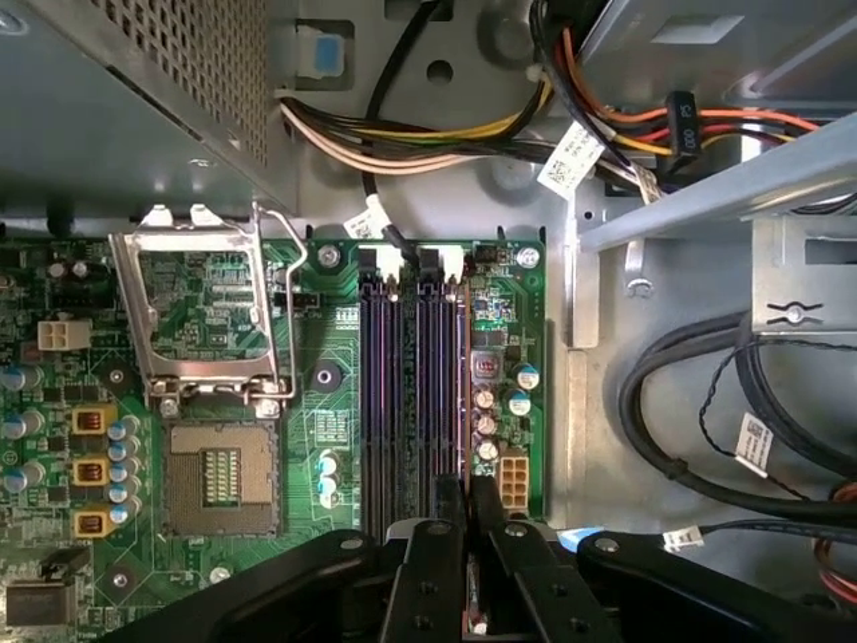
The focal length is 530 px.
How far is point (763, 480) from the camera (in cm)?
20.6
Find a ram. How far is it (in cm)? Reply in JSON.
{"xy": [465, 403], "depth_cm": 18.5}
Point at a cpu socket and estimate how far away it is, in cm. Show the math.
Pixel: (221, 474)
Endpoints: (165, 478), (279, 478)
Size in the image = 279 - 165 = 114 px
Physical size: about 4.1 cm
Distance = focal length * physical size / size in the image = 530 * 4.1 / 114 = 19.1 cm
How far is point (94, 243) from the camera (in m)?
0.186
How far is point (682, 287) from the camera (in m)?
0.208
